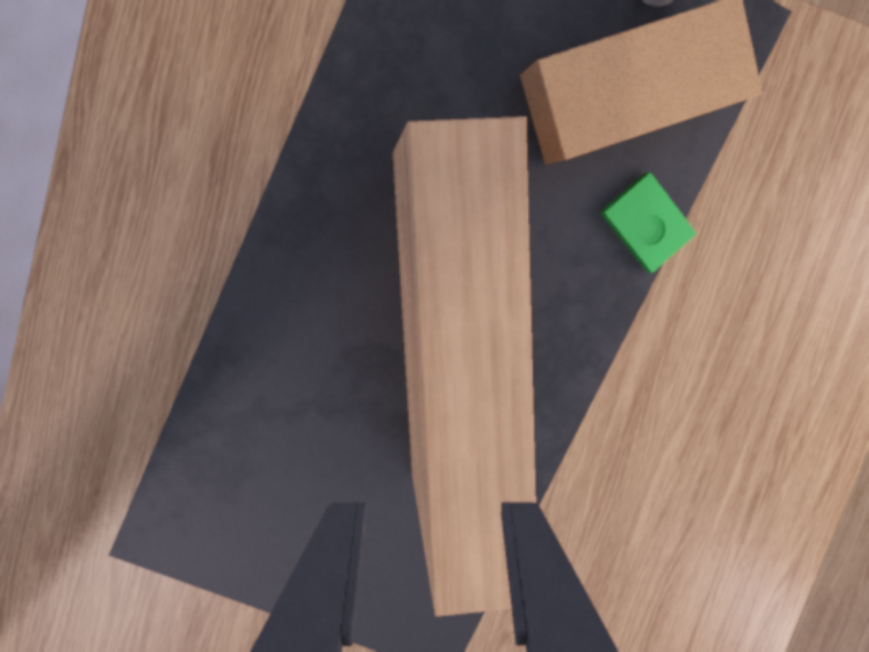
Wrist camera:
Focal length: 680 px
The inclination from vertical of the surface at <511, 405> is 90°.
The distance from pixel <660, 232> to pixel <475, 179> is 25.5 cm.
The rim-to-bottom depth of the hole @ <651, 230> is 0.3 cm.
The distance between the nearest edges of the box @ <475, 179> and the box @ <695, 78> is 5.3 cm.
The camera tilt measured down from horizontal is 78°.
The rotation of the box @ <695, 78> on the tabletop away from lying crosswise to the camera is 18°.
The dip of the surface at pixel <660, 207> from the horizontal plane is 1°.
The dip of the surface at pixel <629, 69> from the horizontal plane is 0°.
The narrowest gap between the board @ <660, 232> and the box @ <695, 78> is 3.0 cm.
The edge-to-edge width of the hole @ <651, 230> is 2.3 cm.
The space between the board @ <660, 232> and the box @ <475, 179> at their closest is 10.1 cm.
